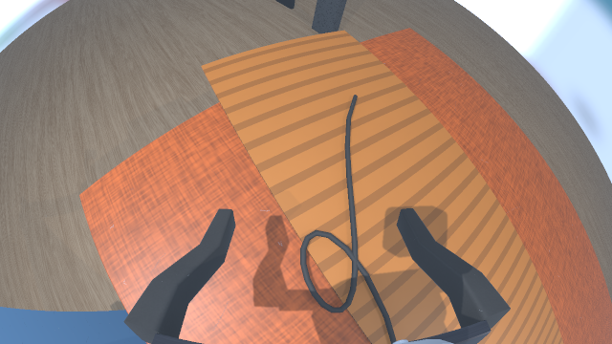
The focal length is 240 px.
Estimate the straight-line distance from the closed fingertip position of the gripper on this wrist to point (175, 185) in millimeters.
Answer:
135

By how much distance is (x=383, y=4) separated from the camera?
1933 millimetres

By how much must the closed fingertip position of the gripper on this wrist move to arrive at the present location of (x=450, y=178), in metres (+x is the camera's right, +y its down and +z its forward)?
(0.154, -0.020, 0.105)

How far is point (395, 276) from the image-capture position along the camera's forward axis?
182 mm

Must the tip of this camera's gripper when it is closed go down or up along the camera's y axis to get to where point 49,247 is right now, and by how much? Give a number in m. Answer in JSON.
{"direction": "down", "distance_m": 0.301}

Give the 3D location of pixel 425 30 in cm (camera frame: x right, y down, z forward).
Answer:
(111.0, -132.3, 181.6)

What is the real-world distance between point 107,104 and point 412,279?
145.7 centimetres

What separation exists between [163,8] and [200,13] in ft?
1.443

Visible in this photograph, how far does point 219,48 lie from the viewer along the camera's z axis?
1.239 metres

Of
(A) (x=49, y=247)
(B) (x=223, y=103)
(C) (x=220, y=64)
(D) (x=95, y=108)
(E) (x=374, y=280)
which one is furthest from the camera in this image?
(D) (x=95, y=108)

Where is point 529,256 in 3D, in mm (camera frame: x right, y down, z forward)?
(288, 109, 206)

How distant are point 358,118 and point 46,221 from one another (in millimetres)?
1333

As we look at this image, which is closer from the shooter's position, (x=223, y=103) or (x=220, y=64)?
(x=223, y=103)

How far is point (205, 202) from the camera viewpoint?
190mm

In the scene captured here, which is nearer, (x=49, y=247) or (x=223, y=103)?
(x=223, y=103)

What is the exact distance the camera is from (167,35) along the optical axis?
1.262 m

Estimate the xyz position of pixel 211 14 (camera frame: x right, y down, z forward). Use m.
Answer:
(-0.684, -1.142, 1.422)

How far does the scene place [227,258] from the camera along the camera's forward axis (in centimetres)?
17.3

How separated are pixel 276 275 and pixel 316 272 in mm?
31

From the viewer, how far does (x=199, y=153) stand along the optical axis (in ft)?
0.687

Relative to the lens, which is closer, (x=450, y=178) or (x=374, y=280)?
(x=374, y=280)

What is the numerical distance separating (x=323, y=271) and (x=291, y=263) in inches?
1.02

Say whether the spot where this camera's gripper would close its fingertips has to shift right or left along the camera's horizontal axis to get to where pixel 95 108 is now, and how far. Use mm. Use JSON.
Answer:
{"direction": "left", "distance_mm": 1147}

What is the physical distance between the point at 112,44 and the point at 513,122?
2.137m

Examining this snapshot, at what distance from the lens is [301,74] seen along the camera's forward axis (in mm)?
272

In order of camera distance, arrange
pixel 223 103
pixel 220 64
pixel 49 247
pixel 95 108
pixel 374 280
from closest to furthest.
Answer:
pixel 374 280 < pixel 223 103 < pixel 220 64 < pixel 49 247 < pixel 95 108

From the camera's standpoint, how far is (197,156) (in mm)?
208
